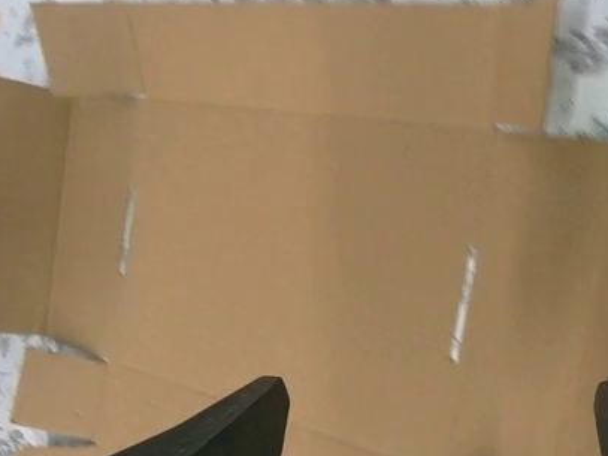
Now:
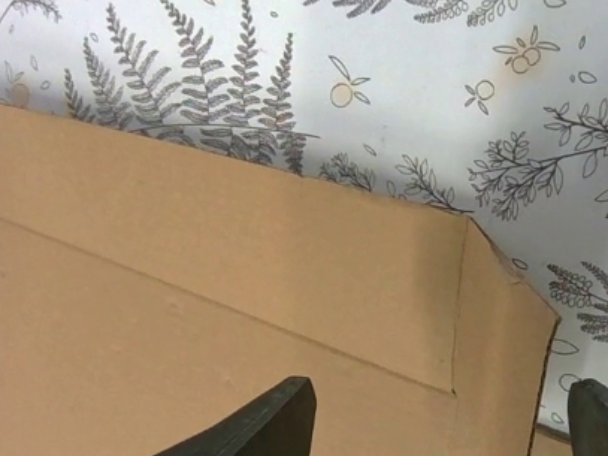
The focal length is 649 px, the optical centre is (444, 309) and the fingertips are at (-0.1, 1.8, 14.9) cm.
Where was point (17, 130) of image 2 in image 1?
[170, 23]
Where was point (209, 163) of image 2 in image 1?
[320, 14]
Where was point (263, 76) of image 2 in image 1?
out of view
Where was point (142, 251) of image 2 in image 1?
[268, 91]
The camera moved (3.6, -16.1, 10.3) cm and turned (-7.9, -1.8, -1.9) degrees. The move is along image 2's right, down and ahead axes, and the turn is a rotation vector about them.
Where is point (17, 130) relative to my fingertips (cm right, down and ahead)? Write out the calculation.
Match in image 1: (170, 23)
Lens distortion: small
Without the rotation = (170, 23) rotated by (7.9, 1.8, 1.9) degrees = (186, -96)
Shift in y = -96 - 130 = -226 px
Pixels from centre = -96 - 309 = -405 px
Depth = (focal length × move down - pixels from centre × move ahead) / shift = (649 × (-16.1) - (-405) × 10.3) / (-226) = (-10448.9 - (-4171.5)) / (-226) = -6277.4 / (-226) = 27.8 cm
Right of the camera ≈ -18.5 cm
Down from the camera ≈ -7.8 cm
Offset = (right, down, depth) - fingertips = (-18.5, -7.8, 27.8) - (-0.1, 1.8, 14.9) = (-18.4, -9.6, 12.9) cm
Between the fingers? no
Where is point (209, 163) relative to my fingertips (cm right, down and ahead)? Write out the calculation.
Match in image 1: (320, 14)
Lens distortion: small
Without the rotation = (320, 14) rotated by (7.9, 1.8, 1.9) degrees = (344, -104)
Shift in y = -104 - 163 = -267 px
Pixels from centre = -104 - 309 = -413 px
Depth = (focal length × move down - pixels from centre × move ahead) / shift = (649 × (-16.1) - (-413) × 10.3) / (-267) = (-10448.9 - (-4253.9)) / (-267) = -6195 / (-267) = 23.2 cm
Right of the camera = (x - centre x) × depth / focal length = (209 - 444) × 23.2 / 649 = -8.4 cm
Down from the camera = (y - centre y) × depth / focal length = (163 - 309) × 23.2 / 649 = -5.2 cm
Offset = (right, down, depth) - fingertips = (-8.4, -5.2, 23.2) - (-0.1, 1.8, 14.9) = (-8.3, -7.0, 8.3) cm
Between the fingers? no
